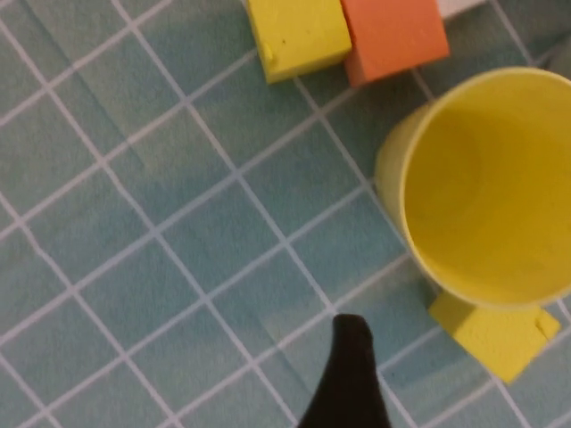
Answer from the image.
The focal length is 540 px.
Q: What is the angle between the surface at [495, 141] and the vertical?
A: 9°
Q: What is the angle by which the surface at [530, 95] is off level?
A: 85°
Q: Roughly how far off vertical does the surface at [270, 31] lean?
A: 89°
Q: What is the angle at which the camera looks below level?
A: 84°
